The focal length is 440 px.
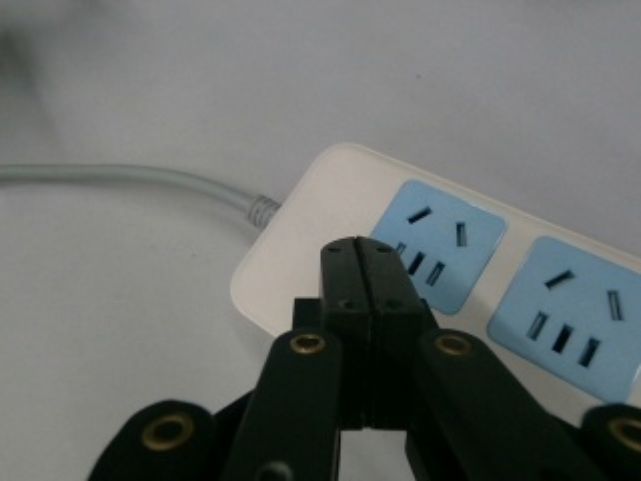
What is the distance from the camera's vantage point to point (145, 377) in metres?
0.17

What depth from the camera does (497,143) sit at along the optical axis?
170mm

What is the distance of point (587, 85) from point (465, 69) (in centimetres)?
4.7

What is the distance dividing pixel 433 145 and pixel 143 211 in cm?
13.4

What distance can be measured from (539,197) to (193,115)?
16.4cm

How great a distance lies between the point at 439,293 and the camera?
123 mm

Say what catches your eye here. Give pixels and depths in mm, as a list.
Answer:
- strip (317, 229): 141 mm

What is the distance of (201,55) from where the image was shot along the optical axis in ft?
0.78

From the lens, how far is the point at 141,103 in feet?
0.77

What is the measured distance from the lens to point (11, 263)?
210 mm

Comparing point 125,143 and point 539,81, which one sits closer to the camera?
point 539,81

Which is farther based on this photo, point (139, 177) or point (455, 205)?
point (139, 177)

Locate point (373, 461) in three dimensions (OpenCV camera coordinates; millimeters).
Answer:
(16, 69, 135)

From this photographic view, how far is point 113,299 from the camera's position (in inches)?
7.33

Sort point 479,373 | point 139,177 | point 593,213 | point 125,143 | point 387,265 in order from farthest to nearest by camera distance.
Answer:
point 125,143 > point 139,177 > point 593,213 > point 387,265 > point 479,373

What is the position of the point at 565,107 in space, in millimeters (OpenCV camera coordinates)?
(94, -51, 169)

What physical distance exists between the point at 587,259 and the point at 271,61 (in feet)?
0.56

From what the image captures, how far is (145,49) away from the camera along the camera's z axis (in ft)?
0.83
